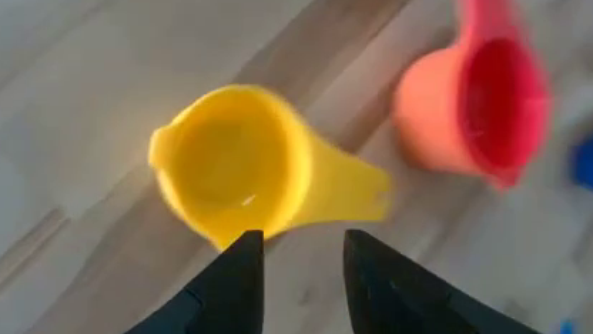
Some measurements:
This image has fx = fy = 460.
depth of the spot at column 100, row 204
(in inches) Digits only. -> 8.5
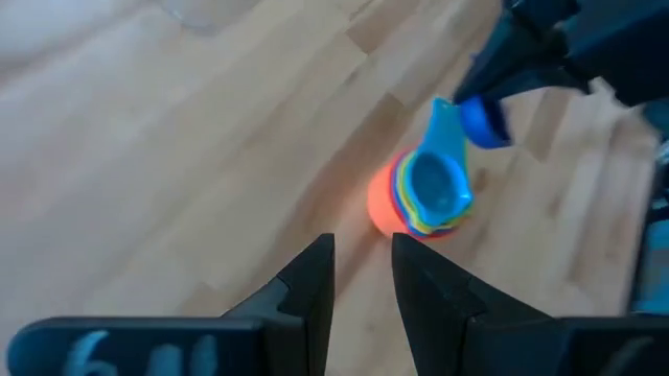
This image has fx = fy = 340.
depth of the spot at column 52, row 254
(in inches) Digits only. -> 9.2
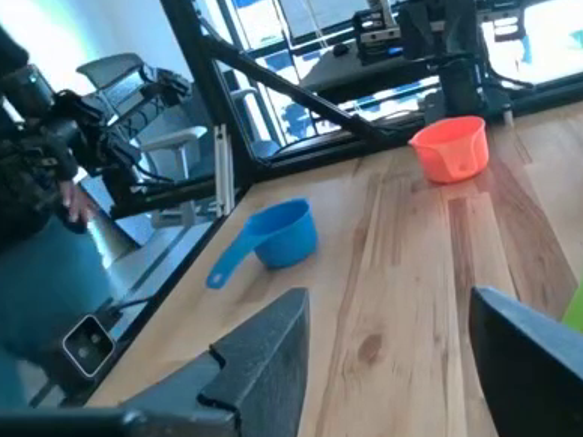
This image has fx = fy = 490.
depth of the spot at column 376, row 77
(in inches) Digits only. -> 42.1
